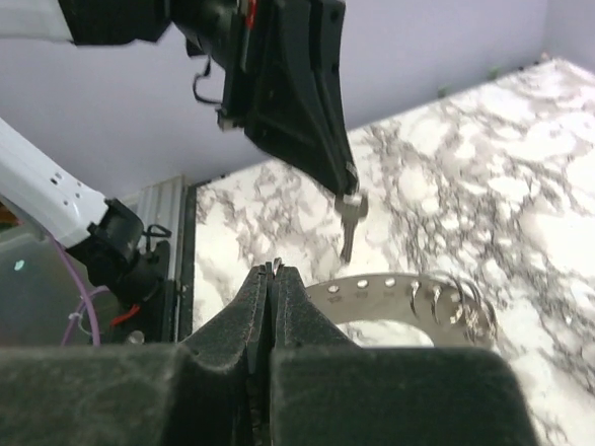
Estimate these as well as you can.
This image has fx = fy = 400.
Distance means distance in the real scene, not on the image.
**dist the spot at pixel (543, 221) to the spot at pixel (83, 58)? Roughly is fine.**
71 cm.

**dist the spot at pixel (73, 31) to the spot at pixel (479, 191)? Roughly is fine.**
49 cm.

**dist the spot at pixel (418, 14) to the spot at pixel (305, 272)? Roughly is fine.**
50 cm.

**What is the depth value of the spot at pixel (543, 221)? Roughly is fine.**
47 cm.

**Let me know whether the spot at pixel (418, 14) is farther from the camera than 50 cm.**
Yes.

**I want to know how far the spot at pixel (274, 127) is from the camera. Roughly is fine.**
27 cm.

